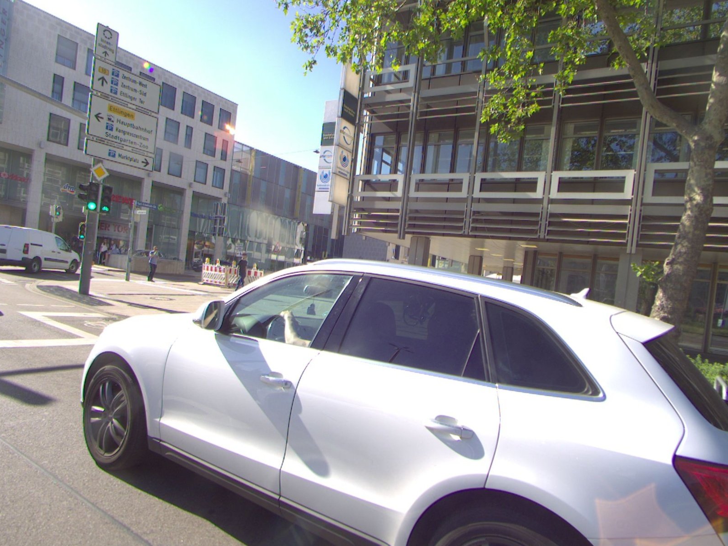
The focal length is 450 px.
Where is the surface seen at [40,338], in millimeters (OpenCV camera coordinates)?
(-5168, 1005, 7234)

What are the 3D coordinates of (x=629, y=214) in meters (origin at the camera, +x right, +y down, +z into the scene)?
(7.72, -1.62, 13.01)

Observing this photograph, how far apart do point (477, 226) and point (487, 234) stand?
47cm

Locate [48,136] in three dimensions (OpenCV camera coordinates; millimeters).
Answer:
(-29281, -12186, 42536)

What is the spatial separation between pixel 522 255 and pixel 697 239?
1233 cm

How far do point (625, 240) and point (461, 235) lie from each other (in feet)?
17.8

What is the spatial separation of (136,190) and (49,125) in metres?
11.3

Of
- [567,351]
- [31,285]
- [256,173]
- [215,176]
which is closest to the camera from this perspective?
[567,351]

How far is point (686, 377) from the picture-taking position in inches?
63.8

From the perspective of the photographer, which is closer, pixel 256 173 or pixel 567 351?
pixel 567 351

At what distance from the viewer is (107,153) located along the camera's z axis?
13741mm

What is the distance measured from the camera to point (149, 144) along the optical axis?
14703 mm

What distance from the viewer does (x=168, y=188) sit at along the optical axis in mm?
54958

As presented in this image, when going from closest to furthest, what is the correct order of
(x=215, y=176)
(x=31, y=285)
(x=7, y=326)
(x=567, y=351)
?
(x=567, y=351), (x=7, y=326), (x=31, y=285), (x=215, y=176)

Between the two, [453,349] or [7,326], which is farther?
[7,326]

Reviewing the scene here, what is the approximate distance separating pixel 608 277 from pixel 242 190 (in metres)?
55.9

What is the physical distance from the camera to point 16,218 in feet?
152

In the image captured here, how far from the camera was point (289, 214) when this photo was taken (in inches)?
2859

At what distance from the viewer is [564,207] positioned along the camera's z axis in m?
13.9

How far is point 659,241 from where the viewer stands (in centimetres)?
1257

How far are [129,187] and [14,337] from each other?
166 feet

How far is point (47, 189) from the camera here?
45.4m

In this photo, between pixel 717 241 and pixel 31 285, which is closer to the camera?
pixel 717 241
